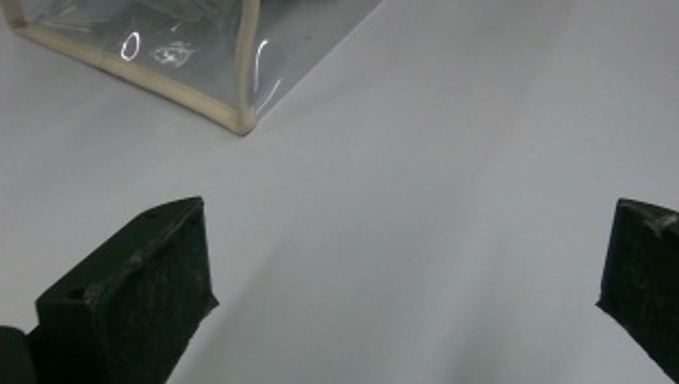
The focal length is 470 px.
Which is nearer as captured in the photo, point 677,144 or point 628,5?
point 677,144

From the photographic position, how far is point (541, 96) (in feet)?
0.846

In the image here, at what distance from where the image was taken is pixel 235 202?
0.232 m

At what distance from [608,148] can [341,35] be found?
0.171 metres

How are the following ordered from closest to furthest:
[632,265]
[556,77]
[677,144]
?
[632,265] → [677,144] → [556,77]

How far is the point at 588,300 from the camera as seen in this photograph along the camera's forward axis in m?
0.187

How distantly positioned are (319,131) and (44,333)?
20.1 cm

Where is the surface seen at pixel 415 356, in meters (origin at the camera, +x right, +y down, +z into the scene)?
(0.029, 0.064, 0.180)

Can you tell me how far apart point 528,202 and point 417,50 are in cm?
12.3

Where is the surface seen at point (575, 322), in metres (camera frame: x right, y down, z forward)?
(0.094, 0.052, 0.182)

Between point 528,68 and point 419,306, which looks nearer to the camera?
point 419,306

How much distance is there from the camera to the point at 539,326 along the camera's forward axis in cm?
18.3

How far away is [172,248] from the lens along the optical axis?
80 millimetres

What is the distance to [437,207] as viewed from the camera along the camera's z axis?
0.723 feet

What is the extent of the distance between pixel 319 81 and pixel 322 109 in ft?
0.077

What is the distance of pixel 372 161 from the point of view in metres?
0.240

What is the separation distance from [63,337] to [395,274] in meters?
0.153

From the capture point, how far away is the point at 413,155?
9.47 inches

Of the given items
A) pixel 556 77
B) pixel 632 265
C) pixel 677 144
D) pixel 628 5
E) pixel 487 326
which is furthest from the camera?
pixel 628 5

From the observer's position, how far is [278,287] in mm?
203

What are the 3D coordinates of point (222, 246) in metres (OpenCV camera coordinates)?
(-0.053, 0.025, 0.218)

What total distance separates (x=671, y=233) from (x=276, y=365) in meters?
0.146

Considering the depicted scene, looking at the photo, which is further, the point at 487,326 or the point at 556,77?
the point at 556,77
